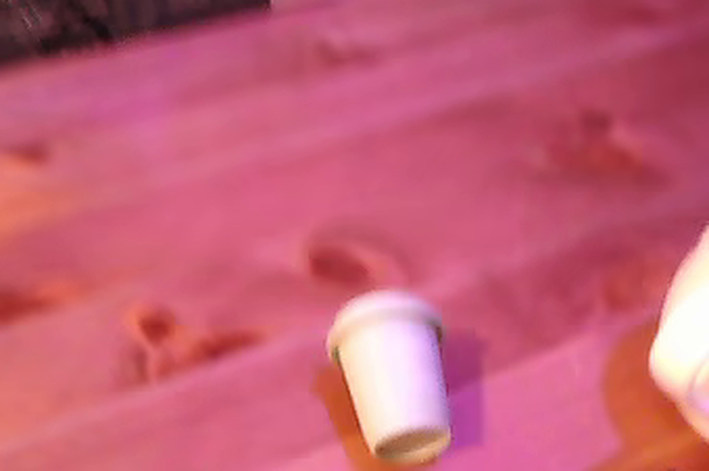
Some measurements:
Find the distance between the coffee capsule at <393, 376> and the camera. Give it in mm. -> about 263 millimetres
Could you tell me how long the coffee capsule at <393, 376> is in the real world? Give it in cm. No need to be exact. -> about 5 centimetres
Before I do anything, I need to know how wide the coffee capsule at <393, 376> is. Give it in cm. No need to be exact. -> about 3 centimetres
